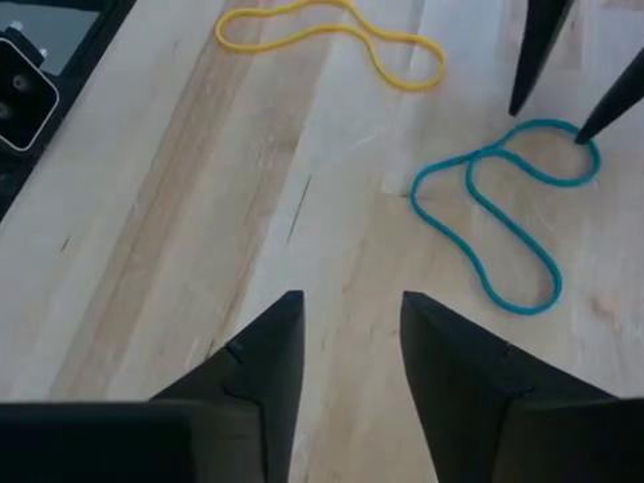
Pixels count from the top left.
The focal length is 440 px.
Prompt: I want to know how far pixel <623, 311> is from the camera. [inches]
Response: 6.9 inches.

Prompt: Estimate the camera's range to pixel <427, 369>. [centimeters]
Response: 8.9 centimeters.

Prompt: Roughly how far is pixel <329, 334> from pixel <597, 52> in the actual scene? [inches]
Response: 8.0 inches.

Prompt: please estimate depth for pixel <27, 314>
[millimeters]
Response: 201 millimeters.

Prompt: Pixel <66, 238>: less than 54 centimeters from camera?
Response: Yes.

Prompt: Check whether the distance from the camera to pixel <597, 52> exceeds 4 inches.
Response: Yes.

